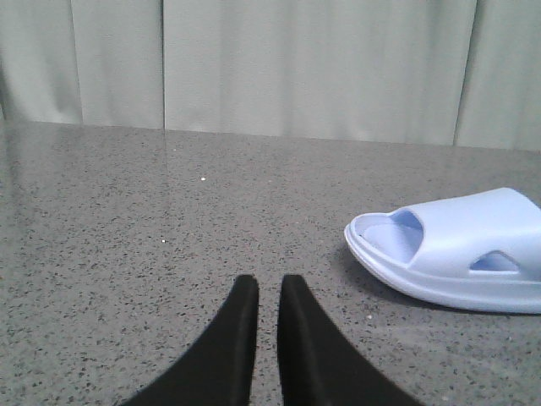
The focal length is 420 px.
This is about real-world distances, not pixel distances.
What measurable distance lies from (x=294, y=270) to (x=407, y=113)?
1.325 ft

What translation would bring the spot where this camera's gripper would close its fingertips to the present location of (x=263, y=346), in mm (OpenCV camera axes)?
(-4, 54, 112)

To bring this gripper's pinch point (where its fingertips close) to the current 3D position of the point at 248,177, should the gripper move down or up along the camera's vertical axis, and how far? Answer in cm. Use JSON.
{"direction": "up", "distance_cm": 4.3}

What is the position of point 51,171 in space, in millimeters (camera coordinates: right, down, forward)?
(-232, -16, 445)

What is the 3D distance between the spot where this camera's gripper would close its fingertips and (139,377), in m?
0.124

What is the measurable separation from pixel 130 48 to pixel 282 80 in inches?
8.38

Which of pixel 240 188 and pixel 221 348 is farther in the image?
pixel 240 188

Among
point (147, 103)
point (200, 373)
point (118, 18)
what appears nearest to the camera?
point (200, 373)

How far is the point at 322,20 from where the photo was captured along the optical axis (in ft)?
1.870

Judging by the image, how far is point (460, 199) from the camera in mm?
315

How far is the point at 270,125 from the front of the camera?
2.044ft

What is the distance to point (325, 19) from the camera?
1.867 feet

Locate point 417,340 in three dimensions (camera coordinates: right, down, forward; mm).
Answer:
(84, 89, 241)

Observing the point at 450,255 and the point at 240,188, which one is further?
the point at 240,188

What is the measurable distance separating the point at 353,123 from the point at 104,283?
1.481 feet

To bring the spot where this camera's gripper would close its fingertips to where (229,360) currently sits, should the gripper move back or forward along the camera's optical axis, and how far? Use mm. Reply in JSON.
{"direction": "back", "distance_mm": 44}

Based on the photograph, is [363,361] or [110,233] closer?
[363,361]

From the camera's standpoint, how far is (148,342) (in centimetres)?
22.6

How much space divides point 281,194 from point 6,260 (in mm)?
237

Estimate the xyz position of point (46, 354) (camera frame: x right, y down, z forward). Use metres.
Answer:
(-0.115, 0.086, 0.214)

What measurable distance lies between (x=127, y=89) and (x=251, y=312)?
0.566m

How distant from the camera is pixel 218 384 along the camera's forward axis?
2.55 inches

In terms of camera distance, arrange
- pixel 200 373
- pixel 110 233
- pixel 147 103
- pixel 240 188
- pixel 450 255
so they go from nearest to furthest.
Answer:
pixel 200 373 < pixel 450 255 < pixel 110 233 < pixel 240 188 < pixel 147 103

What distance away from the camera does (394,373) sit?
0.713 feet

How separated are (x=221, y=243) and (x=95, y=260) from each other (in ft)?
0.296

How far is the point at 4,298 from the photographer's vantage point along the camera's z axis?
253 millimetres

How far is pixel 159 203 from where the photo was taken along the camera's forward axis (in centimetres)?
38.8
